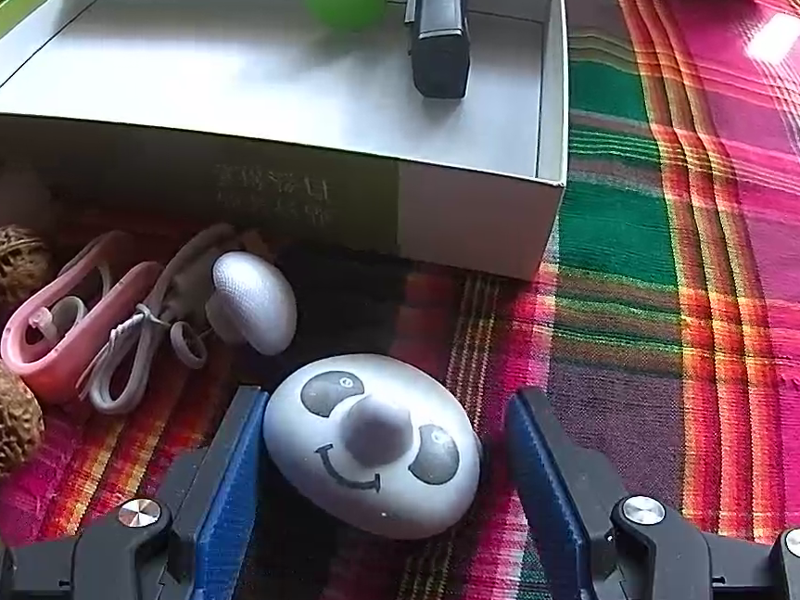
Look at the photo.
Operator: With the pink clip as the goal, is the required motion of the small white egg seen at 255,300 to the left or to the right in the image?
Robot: left
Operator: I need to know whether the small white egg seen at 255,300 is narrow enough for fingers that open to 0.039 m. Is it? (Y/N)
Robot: Y
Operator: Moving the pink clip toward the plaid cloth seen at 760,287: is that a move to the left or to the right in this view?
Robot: right
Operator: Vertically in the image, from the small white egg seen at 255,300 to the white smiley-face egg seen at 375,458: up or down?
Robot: down
